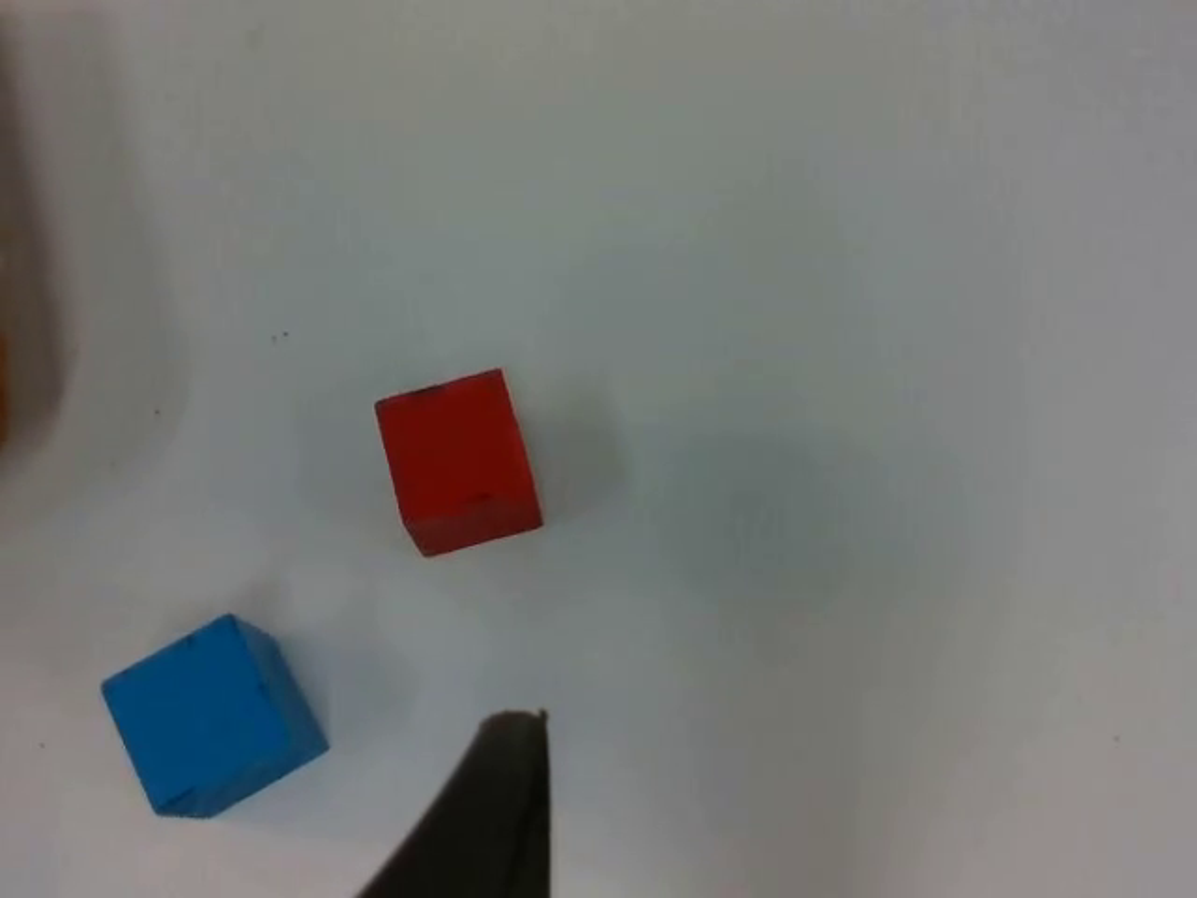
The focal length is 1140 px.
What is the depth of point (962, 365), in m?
0.468
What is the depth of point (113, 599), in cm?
44.5
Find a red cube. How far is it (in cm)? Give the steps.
Pixel: (451, 434)
Edges: (437, 386), (479, 542)
Size in pixels = sqrt((479 - 437)^2 + (542 - 386)^2) = 162 px
Physical size: about 6.2 cm
Distance from the camera = focal length * physical size / size in pixels = 1140 * 6.2 / 162 = 43.6 cm
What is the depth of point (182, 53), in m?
0.533
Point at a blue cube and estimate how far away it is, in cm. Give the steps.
Pixel: (214, 719)
Edges: (134, 761), (290, 676)
Size in pixels = sqrt((290 - 134)^2 + (761 - 676)^2) = 178 px
Physical size: about 5.9 cm
Distance from the camera = focal length * physical size / size in pixels = 1140 * 5.9 / 178 = 37.8 cm
